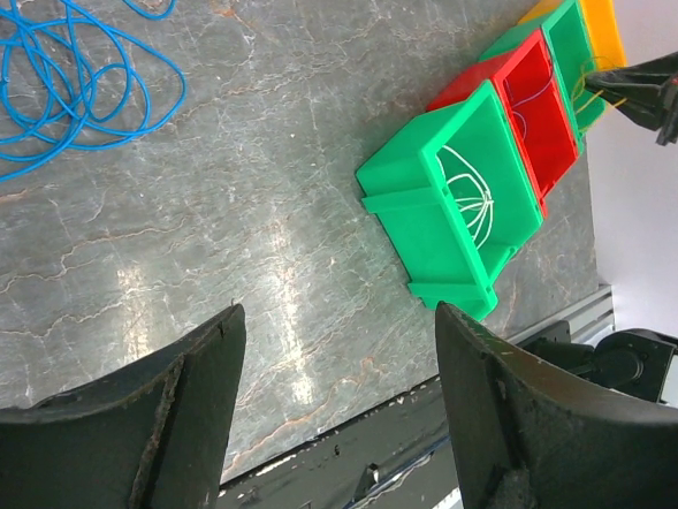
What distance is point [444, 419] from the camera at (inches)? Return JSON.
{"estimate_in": 16.9}
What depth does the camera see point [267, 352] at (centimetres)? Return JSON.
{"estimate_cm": 30.3}
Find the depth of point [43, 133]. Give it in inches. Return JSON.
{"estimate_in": 8.8}
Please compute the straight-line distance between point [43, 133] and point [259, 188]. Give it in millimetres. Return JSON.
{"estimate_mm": 124}
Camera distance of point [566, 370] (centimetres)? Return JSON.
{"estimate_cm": 49.0}
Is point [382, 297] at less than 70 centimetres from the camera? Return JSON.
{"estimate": true}
